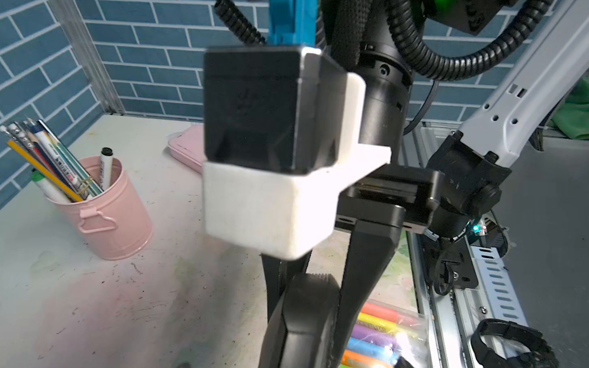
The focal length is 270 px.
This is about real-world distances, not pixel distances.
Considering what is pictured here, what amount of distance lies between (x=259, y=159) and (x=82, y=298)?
43.9 centimetres

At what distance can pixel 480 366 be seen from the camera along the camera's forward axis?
0.300 metres

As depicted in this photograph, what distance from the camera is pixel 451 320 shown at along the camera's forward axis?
0.340m

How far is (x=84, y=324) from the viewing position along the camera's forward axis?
0.336 m

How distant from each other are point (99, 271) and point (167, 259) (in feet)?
0.315

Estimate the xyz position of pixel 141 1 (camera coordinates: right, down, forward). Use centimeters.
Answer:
(-30.9, -34.2, 58.3)

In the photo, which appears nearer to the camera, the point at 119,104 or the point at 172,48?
the point at 172,48

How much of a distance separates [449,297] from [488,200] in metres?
0.131

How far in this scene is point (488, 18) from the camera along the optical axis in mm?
154

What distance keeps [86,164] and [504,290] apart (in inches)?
23.81

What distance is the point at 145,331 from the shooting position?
331 mm

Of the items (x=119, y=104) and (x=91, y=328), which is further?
(x=119, y=104)

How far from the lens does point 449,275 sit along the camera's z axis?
0.366m

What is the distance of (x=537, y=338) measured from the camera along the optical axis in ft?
0.973

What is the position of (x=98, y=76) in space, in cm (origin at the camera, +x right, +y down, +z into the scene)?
(-46.9, -23.8, 67.4)

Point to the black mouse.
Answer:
(297, 349)

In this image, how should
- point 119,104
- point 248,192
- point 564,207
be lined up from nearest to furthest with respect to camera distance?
point 248,192 < point 564,207 < point 119,104

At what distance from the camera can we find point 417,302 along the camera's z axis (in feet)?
1.209
